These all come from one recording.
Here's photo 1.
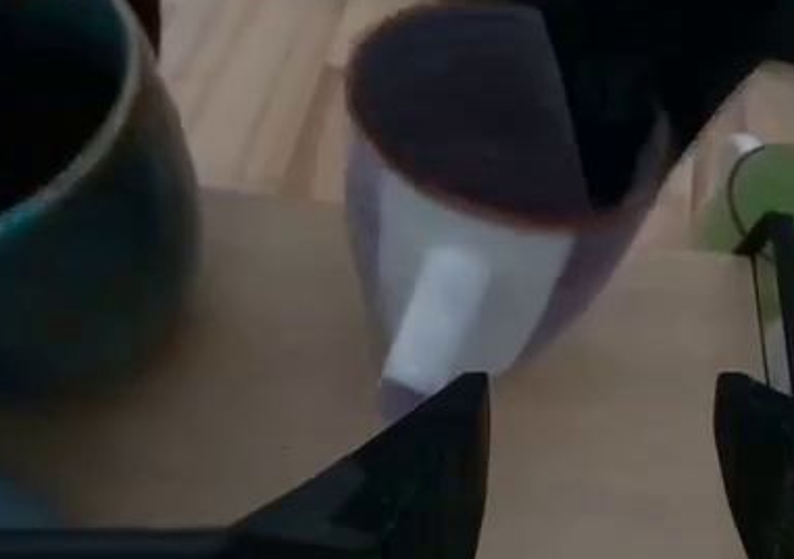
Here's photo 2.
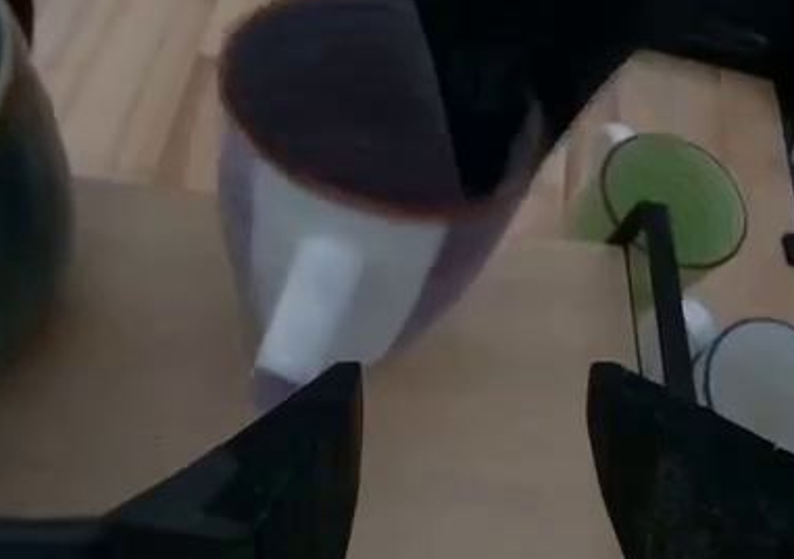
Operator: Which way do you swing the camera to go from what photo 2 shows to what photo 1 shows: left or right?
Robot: Left
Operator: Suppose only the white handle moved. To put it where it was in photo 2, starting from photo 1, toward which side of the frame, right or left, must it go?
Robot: Left
